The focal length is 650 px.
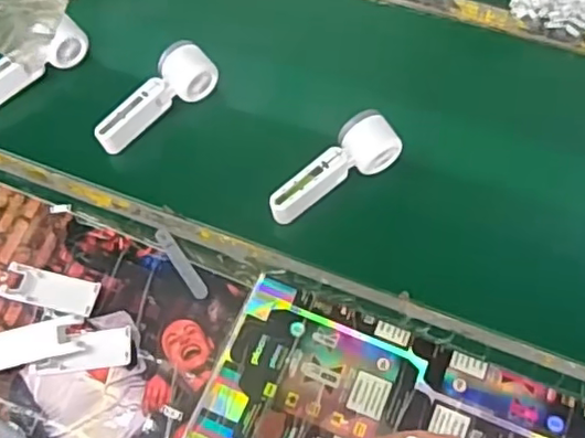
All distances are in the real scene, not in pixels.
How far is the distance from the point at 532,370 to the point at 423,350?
108mm

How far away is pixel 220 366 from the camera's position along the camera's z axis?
0.659 meters

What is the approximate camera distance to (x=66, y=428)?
64.2 cm

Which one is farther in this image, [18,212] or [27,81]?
[27,81]

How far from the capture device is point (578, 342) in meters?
1.051

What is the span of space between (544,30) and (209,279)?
535 millimetres

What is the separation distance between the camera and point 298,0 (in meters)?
0.912

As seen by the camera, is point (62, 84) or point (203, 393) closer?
point (203, 393)

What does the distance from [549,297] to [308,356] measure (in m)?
0.549

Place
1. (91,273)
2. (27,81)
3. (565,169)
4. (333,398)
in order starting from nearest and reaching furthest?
(333,398)
(91,273)
(27,81)
(565,169)

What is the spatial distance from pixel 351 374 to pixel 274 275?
0.134 metres

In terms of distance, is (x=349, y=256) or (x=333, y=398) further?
(x=349, y=256)

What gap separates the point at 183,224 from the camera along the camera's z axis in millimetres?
739

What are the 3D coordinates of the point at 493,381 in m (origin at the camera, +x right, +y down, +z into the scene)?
(0.198, 0.160, 0.641)

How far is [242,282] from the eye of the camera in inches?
27.46

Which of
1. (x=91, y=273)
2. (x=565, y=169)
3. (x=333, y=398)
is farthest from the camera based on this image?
(x=565, y=169)

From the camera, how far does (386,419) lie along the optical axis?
24.89 inches

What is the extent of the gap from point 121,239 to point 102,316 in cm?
8.9

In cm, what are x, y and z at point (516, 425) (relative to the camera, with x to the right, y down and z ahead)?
(21.2, 19.6, 61.9)

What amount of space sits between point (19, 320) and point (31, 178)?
17.2cm

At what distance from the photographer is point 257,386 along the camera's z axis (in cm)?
64.9

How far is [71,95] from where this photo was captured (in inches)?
34.26

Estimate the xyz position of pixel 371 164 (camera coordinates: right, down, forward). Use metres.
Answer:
(0.090, -0.062, 0.745)
